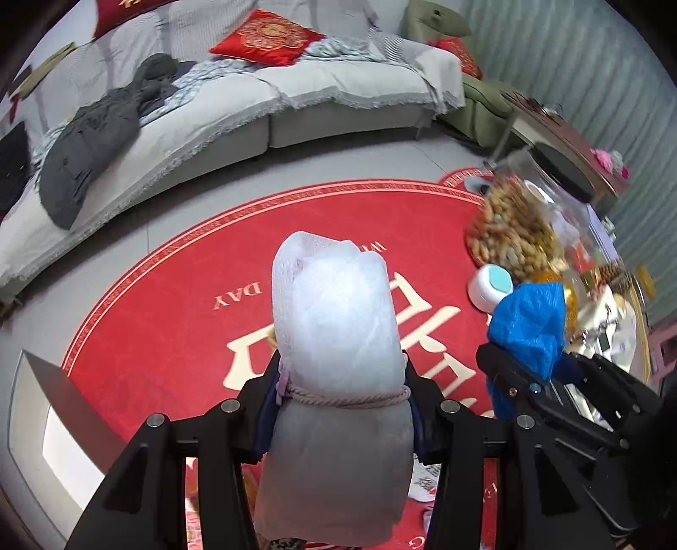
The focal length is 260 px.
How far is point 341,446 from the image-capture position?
0.241 feet

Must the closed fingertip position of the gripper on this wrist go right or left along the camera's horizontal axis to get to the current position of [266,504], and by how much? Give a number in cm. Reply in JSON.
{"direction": "left", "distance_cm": 2.7}

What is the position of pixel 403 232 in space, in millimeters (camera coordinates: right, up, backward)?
(97, 90, -395)

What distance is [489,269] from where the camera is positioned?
1.036 feet

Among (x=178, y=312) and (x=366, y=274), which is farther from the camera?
(x=178, y=312)

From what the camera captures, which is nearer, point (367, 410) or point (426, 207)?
point (367, 410)

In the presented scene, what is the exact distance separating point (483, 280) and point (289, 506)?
0.334 m

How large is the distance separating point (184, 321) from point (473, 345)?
0.384 meters

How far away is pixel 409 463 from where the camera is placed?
0.248ft

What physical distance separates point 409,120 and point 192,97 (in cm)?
102.1

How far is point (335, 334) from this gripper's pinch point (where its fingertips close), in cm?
4.7

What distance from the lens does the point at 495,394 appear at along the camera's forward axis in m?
0.126

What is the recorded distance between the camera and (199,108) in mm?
616

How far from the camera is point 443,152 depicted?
1.309 metres

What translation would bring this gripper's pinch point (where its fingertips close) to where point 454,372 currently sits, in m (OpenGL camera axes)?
(0.143, -0.069, -0.165)

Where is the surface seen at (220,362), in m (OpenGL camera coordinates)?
(-0.143, -0.086, -0.277)

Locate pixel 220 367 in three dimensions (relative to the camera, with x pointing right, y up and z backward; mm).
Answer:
(-142, -91, -274)

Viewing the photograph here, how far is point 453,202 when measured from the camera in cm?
44.9

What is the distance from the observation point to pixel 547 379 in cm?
10.4

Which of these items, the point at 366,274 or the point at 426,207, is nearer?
the point at 366,274

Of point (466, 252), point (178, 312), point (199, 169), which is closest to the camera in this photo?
point (178, 312)

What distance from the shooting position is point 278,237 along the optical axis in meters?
0.369

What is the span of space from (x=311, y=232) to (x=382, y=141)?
119.0 centimetres

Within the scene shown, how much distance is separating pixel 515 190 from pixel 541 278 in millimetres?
125

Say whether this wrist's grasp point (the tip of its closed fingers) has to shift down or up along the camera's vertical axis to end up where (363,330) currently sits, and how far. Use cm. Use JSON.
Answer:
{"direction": "up", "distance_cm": 2.1}

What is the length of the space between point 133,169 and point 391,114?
1.111 m

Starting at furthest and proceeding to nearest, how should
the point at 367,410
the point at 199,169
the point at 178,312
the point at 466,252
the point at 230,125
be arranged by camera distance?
the point at 199,169 > the point at 230,125 > the point at 466,252 > the point at 178,312 > the point at 367,410
